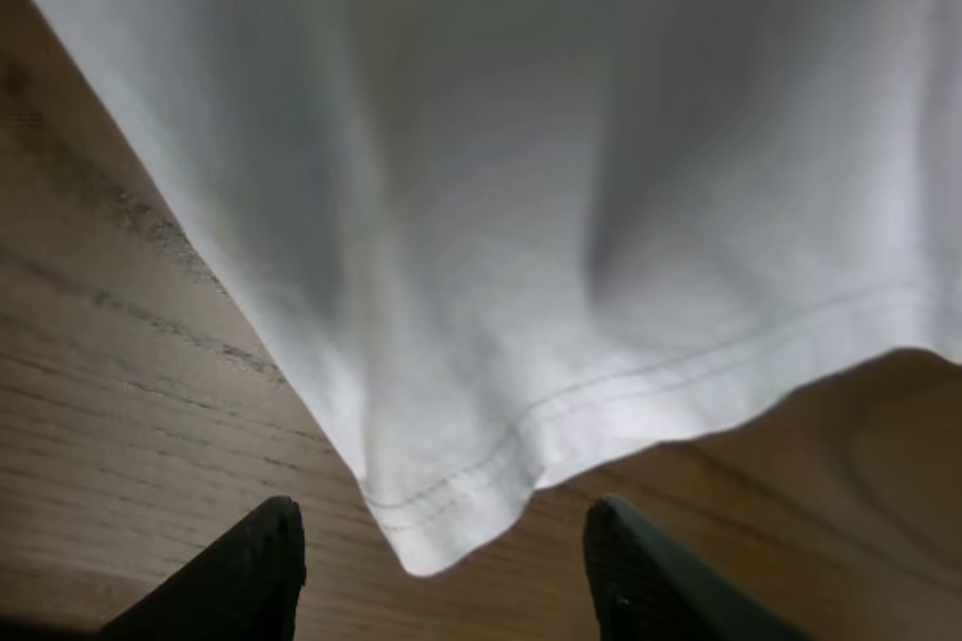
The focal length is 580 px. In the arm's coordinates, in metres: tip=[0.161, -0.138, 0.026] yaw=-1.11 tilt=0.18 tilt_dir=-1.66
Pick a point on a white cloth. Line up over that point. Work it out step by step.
White cloth: pixel (567, 219)
Going straight down, the gripper lands at: (416, 392)
Gap right in the image: about 0.030 m
Gap up in the image: about 0.036 m
Image right, in the arm's axes = (cos(yaw), sin(yaw)) = (cos(-1.11), sin(-1.11)) = (0.445, -0.896)
Image up, in the arm's axes = (-sin(yaw), cos(yaw)) = (0.896, 0.445)
Move = gap right * image right + gap up * image up = 0.030 * (0.445, -0.896) + 0.036 * (0.896, 0.445) = (0.046, -0.011) m
Goal = tip + move = (0.161, -0.138) + (0.046, -0.011) = (0.207, -0.149) m
Distance to move = sqrt(0.046^2 + (-0.011)^2) = 0.047 m
Lined up before moving (within 0.02 m)? 0.047 >= 0.02, so no
